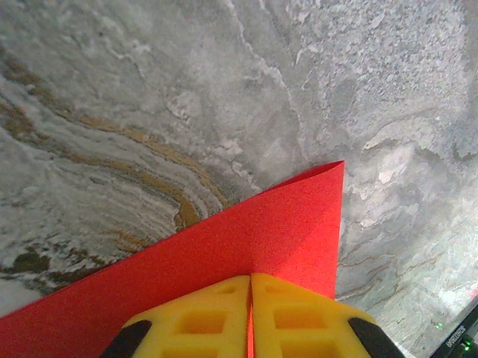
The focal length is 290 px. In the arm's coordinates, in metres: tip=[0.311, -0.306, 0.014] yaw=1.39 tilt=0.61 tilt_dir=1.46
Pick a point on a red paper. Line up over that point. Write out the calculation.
Red paper: pixel (281, 233)
Going straight down, the gripper lands at: (246, 289)
Offset right in the image ≈ 0.012 m
Offset up in the image ≈ 0.017 m
Image right, in the arm's axes = (cos(yaw), sin(yaw)) = (cos(1.39), sin(1.39)) = (0.180, 0.984)
Image up, in the arm's axes = (-sin(yaw), cos(yaw)) = (-0.984, 0.180)
Move = offset right * image right + offset up * image up = 0.012 * (0.180, 0.984) + 0.017 * (-0.984, 0.180) = (-0.015, 0.015) m
Target = tip + move = (0.311, -0.306) + (-0.015, 0.015) = (0.296, -0.291) m
Length of the move = sqrt((-0.015)^2 + 0.015^2) = 0.021 m
Already lined up (within 0.02 m)? 0.021 >= 0.02, so no
